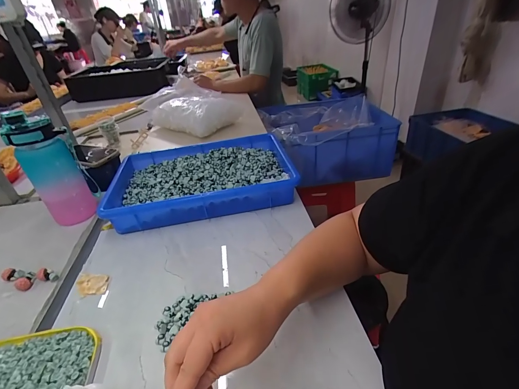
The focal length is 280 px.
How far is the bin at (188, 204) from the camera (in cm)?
61.1
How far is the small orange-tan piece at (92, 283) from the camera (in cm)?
42.7
